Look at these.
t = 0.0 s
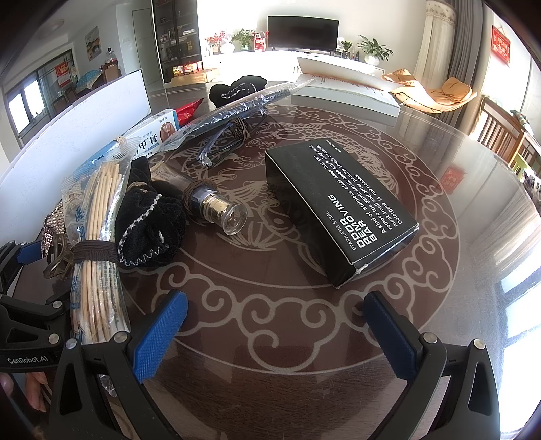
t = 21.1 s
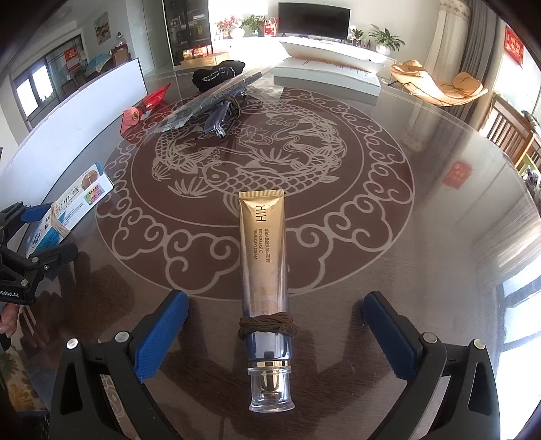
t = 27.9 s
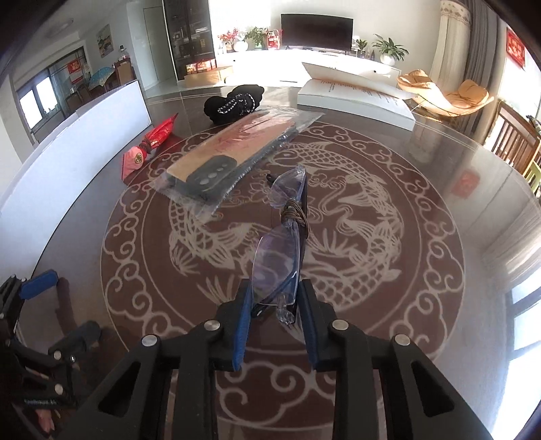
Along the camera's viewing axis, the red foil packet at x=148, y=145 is 22.4 centimeters out.
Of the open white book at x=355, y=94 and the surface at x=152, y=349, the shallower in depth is the surface at x=152, y=349.
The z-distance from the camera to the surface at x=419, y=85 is 104.2 centimeters.
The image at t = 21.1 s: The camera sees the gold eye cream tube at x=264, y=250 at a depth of 10.8 centimeters.
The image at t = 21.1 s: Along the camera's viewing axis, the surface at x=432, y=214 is 14.6 centimeters out.
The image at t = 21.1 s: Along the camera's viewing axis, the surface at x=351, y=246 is 13.1 centimeters out.
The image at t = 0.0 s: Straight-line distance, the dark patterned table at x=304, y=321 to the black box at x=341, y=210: 6.4 centimeters.
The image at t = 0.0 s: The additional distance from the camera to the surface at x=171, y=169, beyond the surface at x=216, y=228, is 4.3 centimeters.
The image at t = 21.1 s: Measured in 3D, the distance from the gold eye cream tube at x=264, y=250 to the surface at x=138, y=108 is 31.7 centimeters.
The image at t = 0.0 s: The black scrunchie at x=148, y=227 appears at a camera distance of 9.4 centimeters.
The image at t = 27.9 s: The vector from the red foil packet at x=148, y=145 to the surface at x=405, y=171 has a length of 32.4 centimeters.
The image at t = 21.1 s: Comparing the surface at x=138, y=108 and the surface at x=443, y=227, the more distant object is the surface at x=138, y=108.
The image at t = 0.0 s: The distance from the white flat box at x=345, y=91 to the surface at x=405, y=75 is 211.8 centimeters.
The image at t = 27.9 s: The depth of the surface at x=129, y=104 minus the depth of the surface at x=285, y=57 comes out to -169.6 centimeters.
